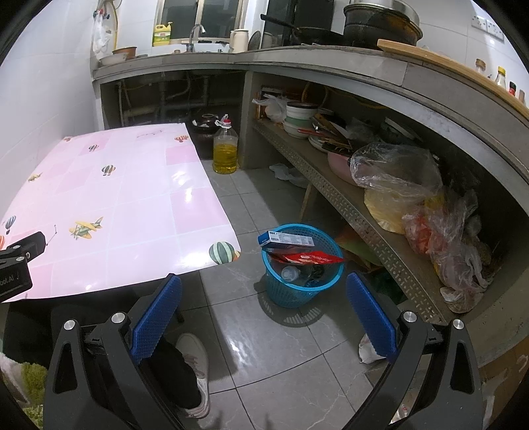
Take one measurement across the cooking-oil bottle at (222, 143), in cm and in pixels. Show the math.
Real size ≈ 15.1 cm
Edge pixels: (213, 143), (237, 144)
Size in the image = √((237 − 213)² + (144 − 143)²) = 24 px
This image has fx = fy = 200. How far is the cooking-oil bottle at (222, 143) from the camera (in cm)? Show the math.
Depth = focal length × real size ÷ size in the image = 200 × 15.1 ÷ 24 = 125.8 cm
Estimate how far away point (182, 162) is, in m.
0.38
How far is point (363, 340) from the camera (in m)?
0.55
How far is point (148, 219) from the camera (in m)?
0.25
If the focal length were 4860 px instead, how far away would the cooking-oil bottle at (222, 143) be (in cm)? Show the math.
Depth = focal length × real size ÷ size in the image = 4860 × 15.1 ÷ 24 = 3057.8 cm
